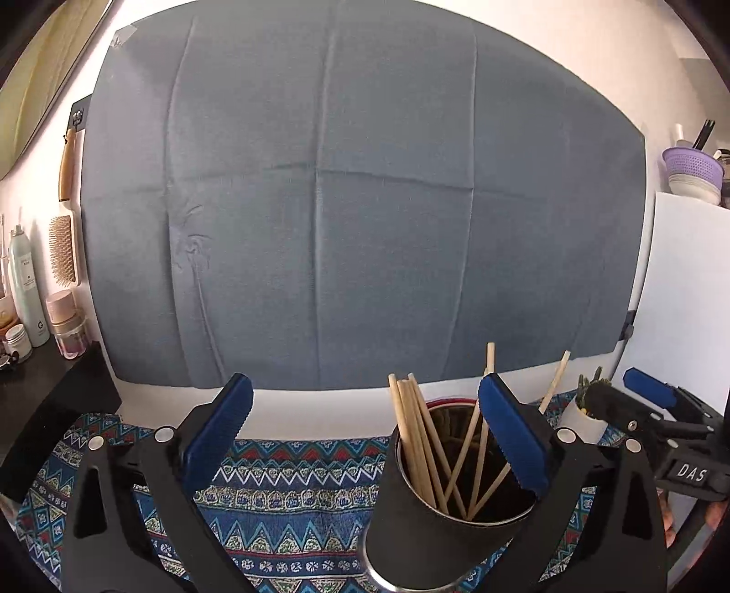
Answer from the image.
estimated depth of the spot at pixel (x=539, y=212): 0.367 meters
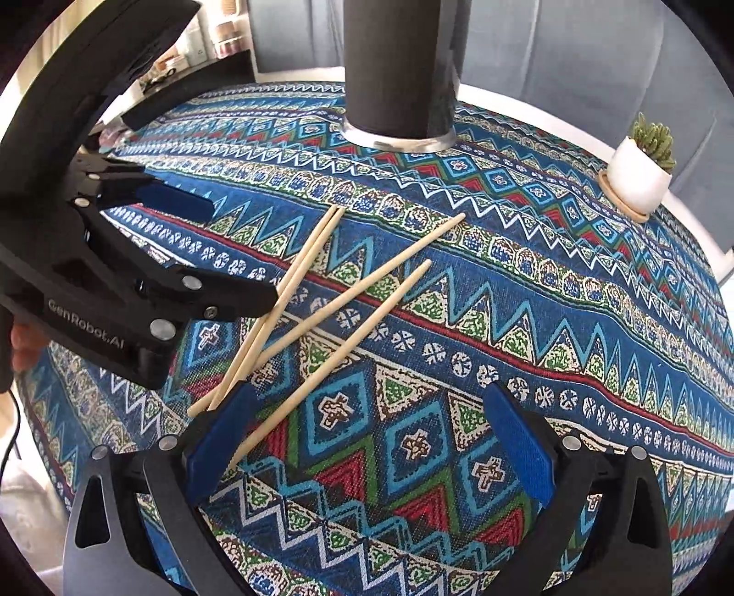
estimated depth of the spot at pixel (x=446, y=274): 0.149 meters
